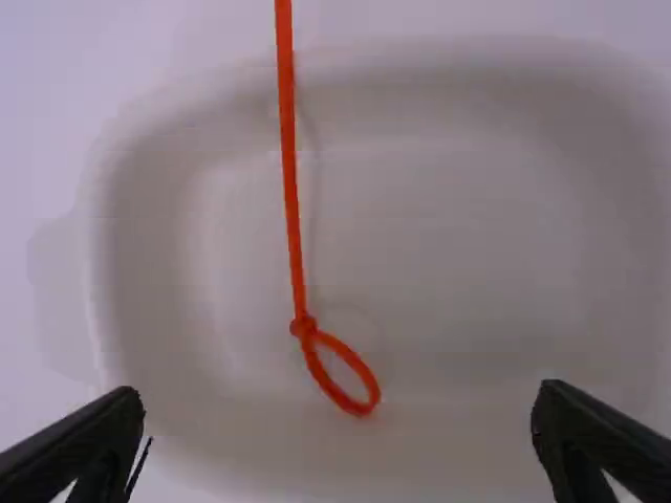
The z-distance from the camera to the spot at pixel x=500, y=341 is 15.7 centimeters.
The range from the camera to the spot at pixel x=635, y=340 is 13.1 centimeters.
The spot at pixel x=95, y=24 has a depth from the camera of 18.0 centimeters.
